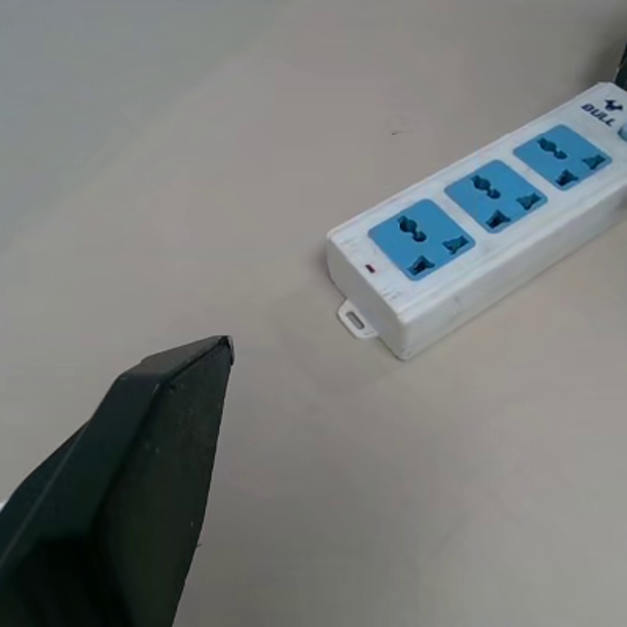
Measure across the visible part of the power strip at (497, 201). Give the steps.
Actual size ≈ 5.9 cm
Opposite edges: (468, 157), (542, 270)
Size in pixels = √((542 - 468)² + (270 - 157)²) = 135 px
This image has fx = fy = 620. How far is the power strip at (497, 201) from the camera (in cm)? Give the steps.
Depth = focal length · actual size / size in pixels = 620 · 5.9 / 135 = 27.1 cm
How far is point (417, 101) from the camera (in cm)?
34.2
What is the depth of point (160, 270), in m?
0.280
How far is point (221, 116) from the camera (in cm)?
33.8
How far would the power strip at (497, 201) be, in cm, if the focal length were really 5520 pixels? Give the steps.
Depth = focal length · actual size / size in pixels = 5520 · 5.9 / 135 = 241.2 cm
